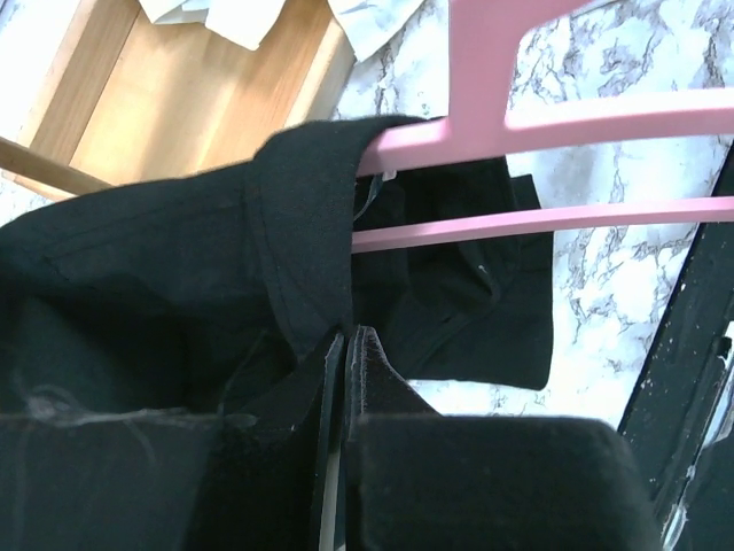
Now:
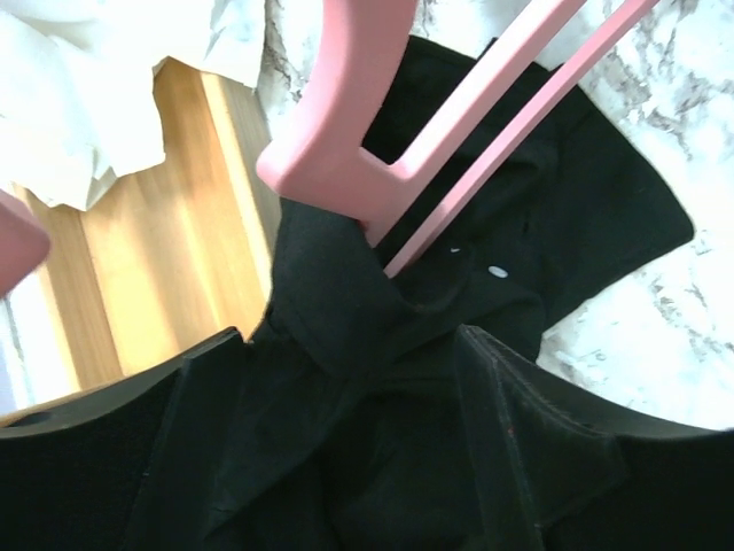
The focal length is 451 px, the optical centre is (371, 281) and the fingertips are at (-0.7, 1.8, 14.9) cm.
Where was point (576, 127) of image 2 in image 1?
[532, 271]
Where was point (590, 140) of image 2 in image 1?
[533, 285]
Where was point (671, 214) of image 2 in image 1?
[541, 367]
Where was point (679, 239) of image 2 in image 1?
[532, 384]
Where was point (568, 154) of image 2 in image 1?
[514, 282]
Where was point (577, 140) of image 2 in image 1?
[527, 278]
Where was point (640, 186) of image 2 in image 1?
[538, 336]
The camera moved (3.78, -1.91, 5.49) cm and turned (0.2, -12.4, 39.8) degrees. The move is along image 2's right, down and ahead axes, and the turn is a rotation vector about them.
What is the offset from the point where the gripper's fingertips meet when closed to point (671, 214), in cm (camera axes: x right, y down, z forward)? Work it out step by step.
In image 1: (541, 367)
Lens distortion: small
Without the rotation = (541, 367) rotated by (-0.2, 12.4, -39.8) degrees = (676, 199)
Parallax in y = 199 - 214 = -15 px
Pixels from centre = 199 - 281 = -82 px
Depth = (focal length * move down - pixels from centre * move ahead) / parallax = (451 * (-1.91) - (-82) * 5.49) / (-15) = (-861.41 - (-450.18)) / (-15) = -411.23 / (-15) = 27.4 cm
Right of the camera: about 18.5 cm
Down from the camera: about -4.2 cm
From the fingertips = (right, down, depth) - fingertips = (18.5, -4.2, 27.4) - (-0.7, 1.8, 14.9) = (19.2, -6.0, 12.5) cm
Would closing now pinch that exact spot? no
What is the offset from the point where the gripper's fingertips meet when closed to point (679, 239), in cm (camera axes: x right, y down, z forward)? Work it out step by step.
In image 1: (532, 384)
Lens distortion: small
Without the rotation = (532, 384) rotated by (-0.2, 12.4, -39.8) degrees = (680, 220)
Parallax in y = 220 - 239 = -19 px
Pixels from centre = 220 - 281 = -61 px
Depth = (focal length * move down - pixels from centre * move ahead) / parallax = (451 * (-1.91) - (-61) * 5.49) / (-19) = (-861.41 - (-334.89)) / (-19) = -526.52 / (-19) = 27.7 cm
Right of the camera: about 19.2 cm
Down from the camera: about -2.6 cm
From the fingertips = (right, down, depth) - fingertips = (19.2, -2.6, 27.7) - (-0.7, 1.8, 14.9) = (19.9, -4.4, 12.8) cm
Would closing now pinch that exact spot? no
